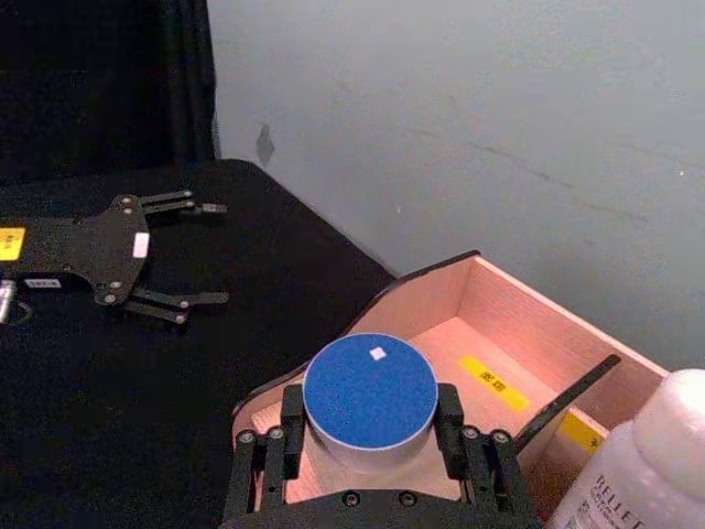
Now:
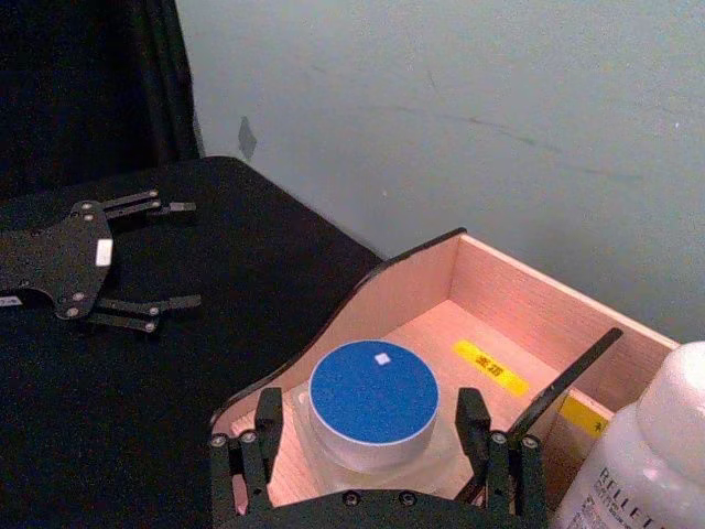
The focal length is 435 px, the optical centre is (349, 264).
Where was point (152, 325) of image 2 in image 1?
[182, 317]
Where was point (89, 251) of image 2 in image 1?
[127, 243]
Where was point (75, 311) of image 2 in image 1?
[112, 298]
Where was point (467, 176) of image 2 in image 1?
[481, 202]
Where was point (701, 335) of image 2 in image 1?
[691, 369]
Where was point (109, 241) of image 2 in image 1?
[146, 235]
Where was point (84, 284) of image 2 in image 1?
[121, 274]
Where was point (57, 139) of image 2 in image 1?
[81, 130]
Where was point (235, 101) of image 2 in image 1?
[257, 109]
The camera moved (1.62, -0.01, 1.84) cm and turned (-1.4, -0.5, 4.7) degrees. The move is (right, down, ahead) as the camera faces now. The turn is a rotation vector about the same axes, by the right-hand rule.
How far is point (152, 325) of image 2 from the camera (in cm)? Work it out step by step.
Same point in image 1: (182, 317)
Lens distortion: small
With the camera's turn undone = (182, 317) rotated by (1.4, 0.5, -4.7) degrees = (191, 319)
Shift in x = 191 - 152 = 39 px
Pixels from centre = 191 - 349 = -158 px
Depth = (focal length * move right - pixels from centre * move ahead) / shift = (435 * 1.62 - (-158) * 1.84) / 39 = (704.7 - (-290.72)) / 39 = 995.42 / 39 = 25.5 cm
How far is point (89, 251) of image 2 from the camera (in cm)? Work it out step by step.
Same point in image 1: (127, 243)
Lens distortion: small
With the camera's turn undone = (127, 243) rotated by (1.4, 0.5, -4.7) degrees = (130, 251)
Shift in x = 130 - 89 = 41 px
Pixels from centre = 130 - 349 = -219 px
Depth = (focal length * move right - pixels from centre * move ahead) / shift = (435 * 1.62 - (-219) * 1.84) / 41 = (704.7 - (-402.96)) / 41 = 1107.66 / 41 = 27.0 cm
